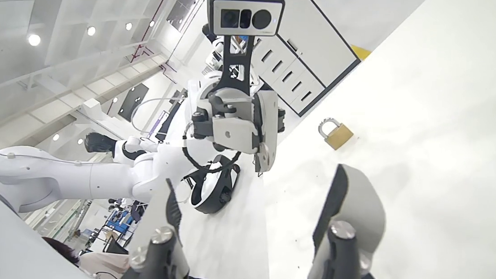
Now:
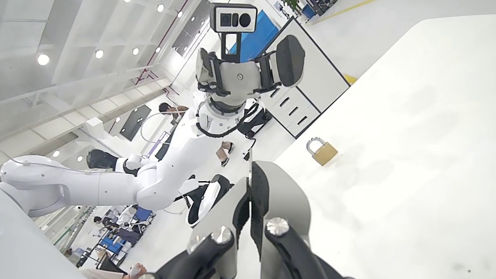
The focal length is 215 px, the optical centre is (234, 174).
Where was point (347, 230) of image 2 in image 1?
hidden
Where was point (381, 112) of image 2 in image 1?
[404, 88]
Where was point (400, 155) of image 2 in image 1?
[429, 140]
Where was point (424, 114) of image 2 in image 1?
[457, 92]
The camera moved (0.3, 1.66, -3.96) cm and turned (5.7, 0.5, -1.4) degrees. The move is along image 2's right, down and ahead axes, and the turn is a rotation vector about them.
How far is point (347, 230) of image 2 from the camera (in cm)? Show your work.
In image 1: hidden, so can't triangulate
Depth by eye ≈ 30.9 cm
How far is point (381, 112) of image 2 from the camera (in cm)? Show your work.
In image 1: (404, 88)
Lens distortion: too large to triangulate
Depth by eye ≈ 39.6 cm
